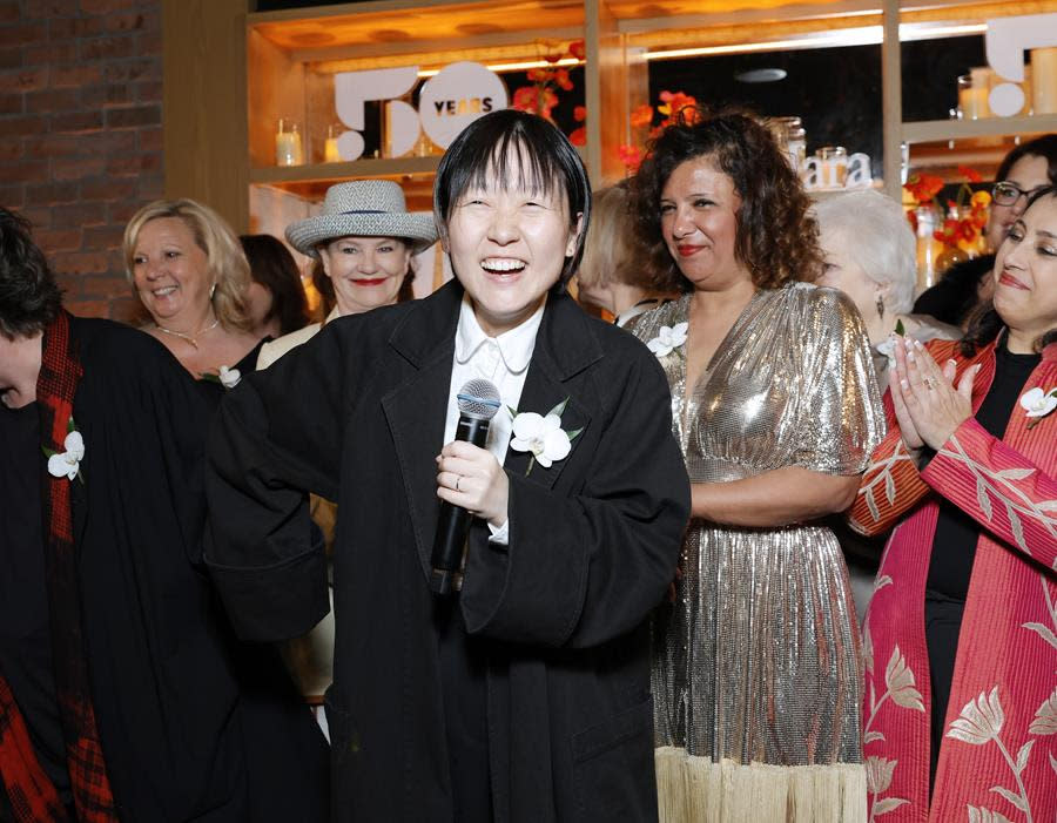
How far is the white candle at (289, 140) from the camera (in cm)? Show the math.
Endpoints: (286, 120), (285, 166)
Actual size ≈ 20.2 cm
Size in pixels = √((286 - 285)² + (166 - 120)²) = 46 px
Focal length ≈ 1150 px
Distance = focal length × actual size / size in pixels = 1150 × 20.2 / 46 = 505.0 cm
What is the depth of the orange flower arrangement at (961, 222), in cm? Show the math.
Endpoints: (971, 190), (970, 255)
Actual size ≈ 25.2 cm
Size in pixels = √((971 - 970)² + (255 - 190)²) = 65 px
Distance = focal length × actual size / size in pixels = 1150 × 25.2 / 65 = 445.8 cm
